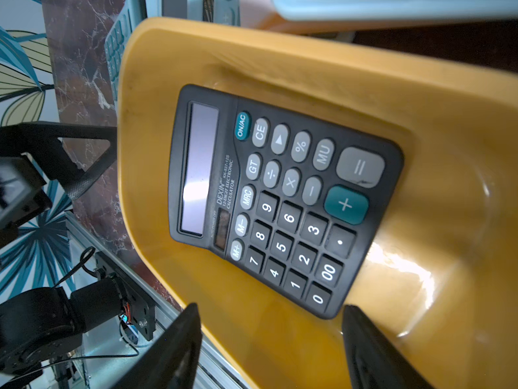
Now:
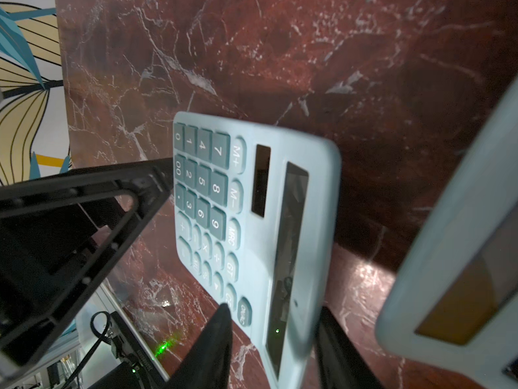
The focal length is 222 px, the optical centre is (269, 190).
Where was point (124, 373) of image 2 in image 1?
[104, 281]
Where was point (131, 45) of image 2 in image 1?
[85, 21]
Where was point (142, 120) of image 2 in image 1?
[96, 67]
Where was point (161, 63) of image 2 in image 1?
[99, 20]
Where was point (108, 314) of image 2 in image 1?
[96, 255]
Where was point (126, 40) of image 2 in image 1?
[82, 20]
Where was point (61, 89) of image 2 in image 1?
[53, 91]
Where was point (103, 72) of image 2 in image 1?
[73, 51]
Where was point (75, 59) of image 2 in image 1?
[58, 55]
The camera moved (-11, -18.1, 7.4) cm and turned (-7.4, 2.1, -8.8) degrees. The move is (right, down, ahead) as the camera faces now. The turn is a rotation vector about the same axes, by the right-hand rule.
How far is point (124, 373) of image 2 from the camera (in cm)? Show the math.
Match in image 1: (104, 281)
Lens distortion: small, but non-square pixels can throw off triangulation
Estimated depth ≈ 30.1 cm
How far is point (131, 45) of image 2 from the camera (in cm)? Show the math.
Match in image 1: (85, 21)
Lens distortion: small, but non-square pixels can throw off triangulation
Estimated depth ≈ 20.2 cm
